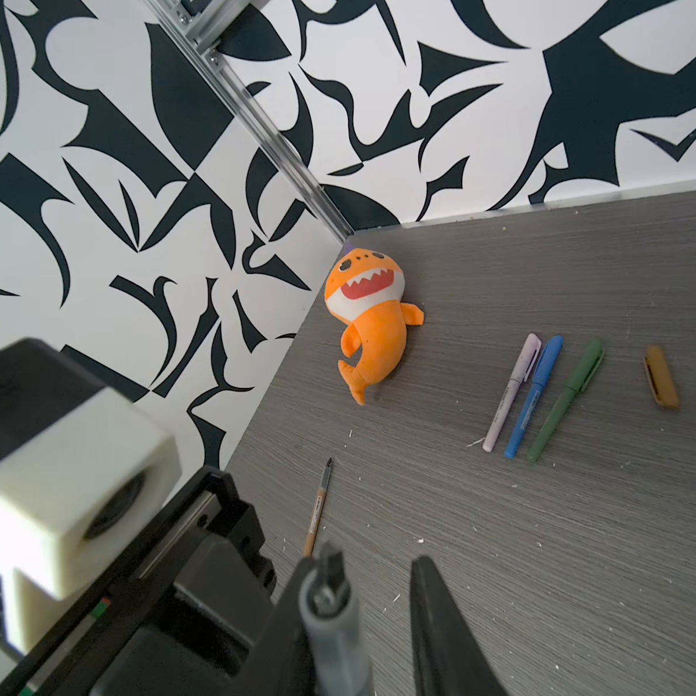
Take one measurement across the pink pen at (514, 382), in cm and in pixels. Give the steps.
Physical size ≈ 13.8 cm
Edge pixels: (484, 451), (536, 336)
Apparent size = √((536 − 484)² + (451 − 336)²) = 126 px
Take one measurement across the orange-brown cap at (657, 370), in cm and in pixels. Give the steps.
Physical size ≈ 6.0 cm
Edge pixels: (650, 345), (669, 409)
Apparent size = √((669 − 650)² + (409 − 345)²) = 67 px
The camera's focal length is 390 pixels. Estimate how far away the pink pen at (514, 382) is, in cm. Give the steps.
Depth = focal length × physical size ÷ apparent size = 390 × 13.8 ÷ 126 = 42.7 cm
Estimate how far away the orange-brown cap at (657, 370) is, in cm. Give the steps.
Depth = focal length × physical size ÷ apparent size = 390 × 6.0 ÷ 67 = 34.9 cm
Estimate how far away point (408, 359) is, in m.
0.562
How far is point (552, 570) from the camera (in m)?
0.338
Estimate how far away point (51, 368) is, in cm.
9.0
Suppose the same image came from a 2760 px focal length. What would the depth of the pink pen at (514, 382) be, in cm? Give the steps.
Depth = focal length × physical size ÷ apparent size = 2760 × 13.8 ÷ 126 = 302.3 cm
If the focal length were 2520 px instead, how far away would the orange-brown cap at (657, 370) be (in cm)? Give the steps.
Depth = focal length × physical size ÷ apparent size = 2520 × 6.0 ÷ 67 = 225.7 cm
